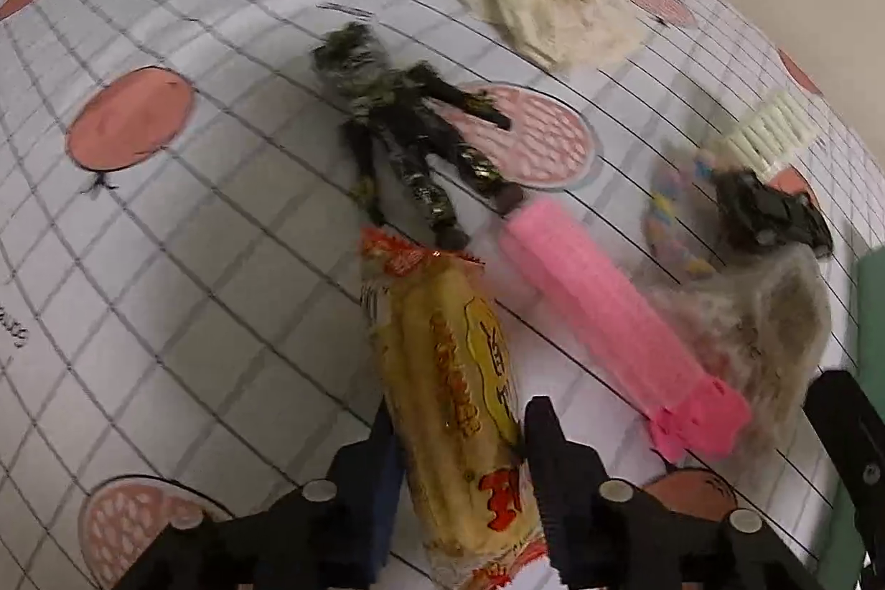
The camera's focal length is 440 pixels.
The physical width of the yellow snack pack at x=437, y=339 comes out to 3.1 centimetres.
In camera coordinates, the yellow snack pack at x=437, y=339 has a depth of 10.4 centimetres.
